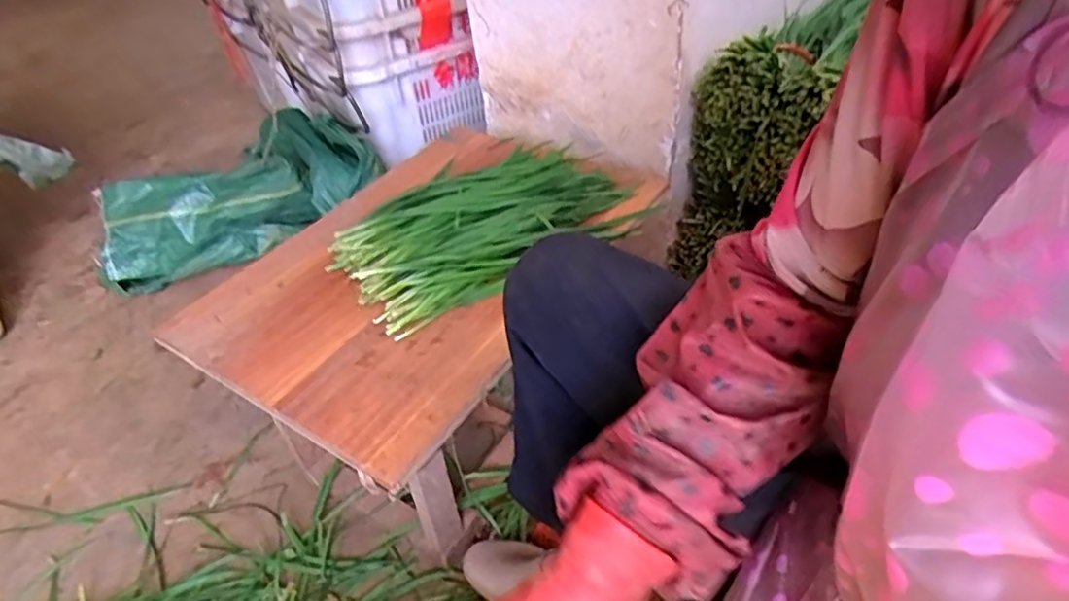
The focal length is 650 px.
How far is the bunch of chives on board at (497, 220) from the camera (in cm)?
80.0
